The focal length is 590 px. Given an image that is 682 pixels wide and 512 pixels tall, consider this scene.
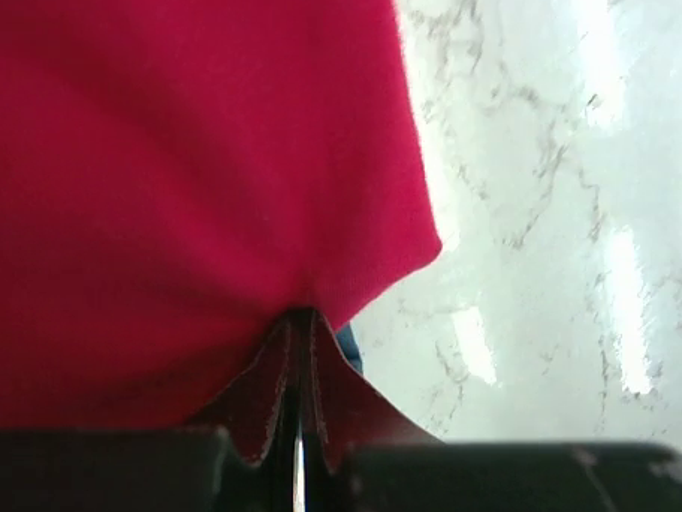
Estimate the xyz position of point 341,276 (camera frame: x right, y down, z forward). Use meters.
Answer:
(0.000, 0.006, 0.167)

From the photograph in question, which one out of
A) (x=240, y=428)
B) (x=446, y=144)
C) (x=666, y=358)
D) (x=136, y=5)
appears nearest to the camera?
(x=240, y=428)

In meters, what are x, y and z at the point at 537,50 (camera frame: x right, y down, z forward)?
(0.058, -0.061, 0.176)

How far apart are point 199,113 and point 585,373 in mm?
182

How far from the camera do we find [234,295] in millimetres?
158

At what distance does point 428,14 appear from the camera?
0.528 ft

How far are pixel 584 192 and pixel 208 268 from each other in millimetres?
129

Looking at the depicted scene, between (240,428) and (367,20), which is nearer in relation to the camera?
(240,428)

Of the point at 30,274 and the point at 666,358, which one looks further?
the point at 666,358

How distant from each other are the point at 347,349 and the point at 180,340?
52 millimetres

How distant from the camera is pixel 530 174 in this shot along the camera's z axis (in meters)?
0.192

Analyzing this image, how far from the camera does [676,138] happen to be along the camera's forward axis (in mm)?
207

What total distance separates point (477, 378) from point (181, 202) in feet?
0.422

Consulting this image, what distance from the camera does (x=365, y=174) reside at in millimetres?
163

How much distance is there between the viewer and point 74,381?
0.159 m

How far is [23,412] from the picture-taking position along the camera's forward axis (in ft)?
0.518

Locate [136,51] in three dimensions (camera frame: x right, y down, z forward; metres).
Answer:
(-0.048, -0.048, 0.134)

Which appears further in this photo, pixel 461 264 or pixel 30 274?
pixel 461 264

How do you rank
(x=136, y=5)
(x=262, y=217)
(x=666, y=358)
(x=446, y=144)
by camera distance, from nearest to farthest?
(x=136, y=5) → (x=262, y=217) → (x=446, y=144) → (x=666, y=358)

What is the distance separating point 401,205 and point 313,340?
0.211 ft

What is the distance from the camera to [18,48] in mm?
128

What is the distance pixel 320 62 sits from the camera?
15.2 cm

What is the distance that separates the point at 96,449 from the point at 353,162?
0.135 metres
